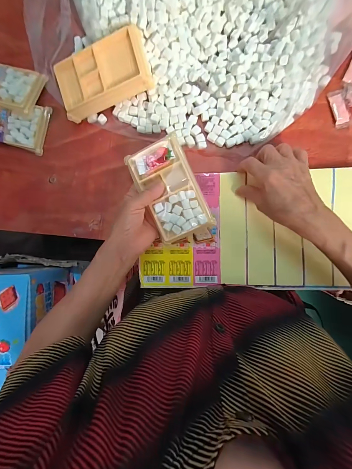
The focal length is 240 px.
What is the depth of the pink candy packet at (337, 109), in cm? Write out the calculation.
Edge pixels: (334, 91), (344, 127)
True size ≈ 5.4 cm
Apparent size = √((344 - 334)² + (127 - 91)²) = 37 px
Depth = focal length × true size / apparent size = 240 × 5.4 / 37 = 35.0 cm
